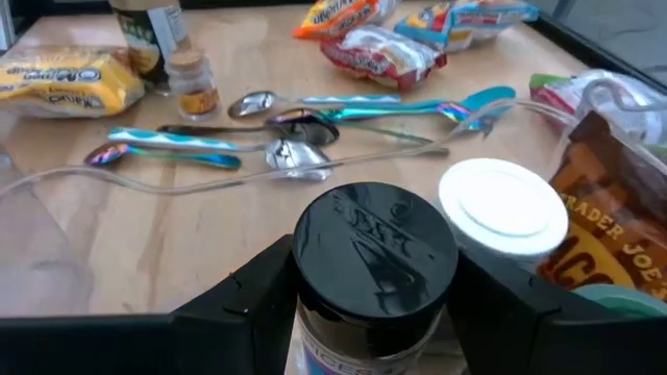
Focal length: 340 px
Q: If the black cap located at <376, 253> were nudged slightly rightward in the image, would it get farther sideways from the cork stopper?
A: Yes.
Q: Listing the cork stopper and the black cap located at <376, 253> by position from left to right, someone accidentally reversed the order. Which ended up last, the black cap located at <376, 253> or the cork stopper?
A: The cork stopper.
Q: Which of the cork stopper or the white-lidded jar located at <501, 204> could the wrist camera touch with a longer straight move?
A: The cork stopper.
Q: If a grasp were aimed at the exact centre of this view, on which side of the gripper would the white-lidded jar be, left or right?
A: Right.
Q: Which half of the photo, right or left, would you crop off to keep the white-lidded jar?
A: Left.
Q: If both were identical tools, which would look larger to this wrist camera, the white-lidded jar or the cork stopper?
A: The white-lidded jar.
